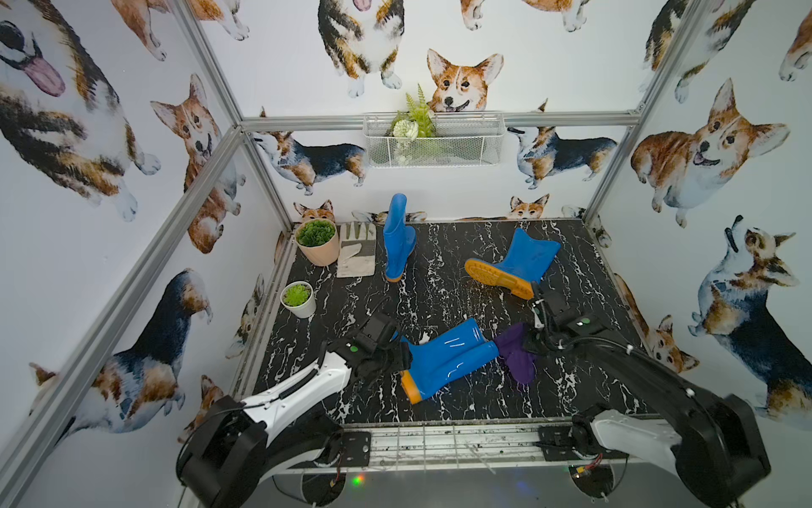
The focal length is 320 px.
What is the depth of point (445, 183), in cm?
113.8
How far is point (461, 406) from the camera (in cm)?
81.3
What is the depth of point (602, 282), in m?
1.060
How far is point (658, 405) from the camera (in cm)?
47.8
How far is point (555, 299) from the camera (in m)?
0.678
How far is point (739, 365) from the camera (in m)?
0.686
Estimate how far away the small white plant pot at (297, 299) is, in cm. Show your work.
Real size ≈ 10.3 cm
Opposite edges: (279, 299), (315, 299)
Size in pixels = 315 - 279 = 36 px
Depth = focal length * real size / size in pixels = 320 * 10.3 / 36 = 91.6 cm
